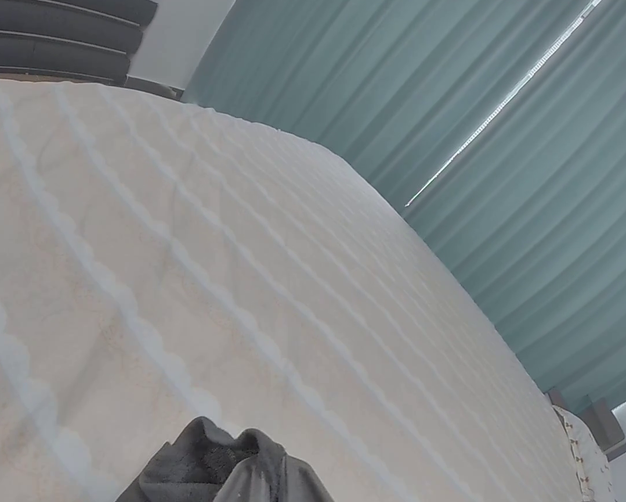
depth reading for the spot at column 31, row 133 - 21.2 cm
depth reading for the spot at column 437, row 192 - 148.4 cm
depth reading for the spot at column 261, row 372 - 20.9 cm
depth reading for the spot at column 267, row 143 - 69.3 cm
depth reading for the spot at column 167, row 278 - 21.3 cm
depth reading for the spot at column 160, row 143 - 36.1 cm
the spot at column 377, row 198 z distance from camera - 118.7 cm
